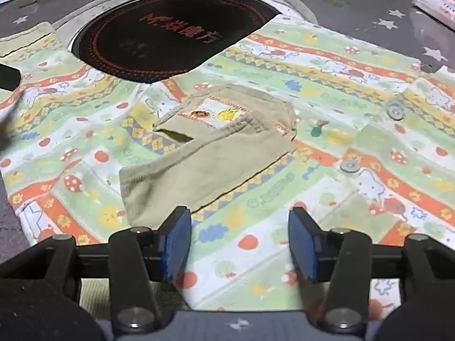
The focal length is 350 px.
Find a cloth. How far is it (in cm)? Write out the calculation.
Location: (211, 165)
Opposite edges: (123, 205), (282, 136)
Size in the image = √((282 - 123)² + (205 - 136)²) = 173 px
True size ≈ 9.9 cm
Depth = focal length × true size / size in the image = 350 × 9.9 / 173 = 20.0 cm
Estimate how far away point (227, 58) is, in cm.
30.4
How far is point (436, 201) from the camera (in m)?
0.181
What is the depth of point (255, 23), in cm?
37.1
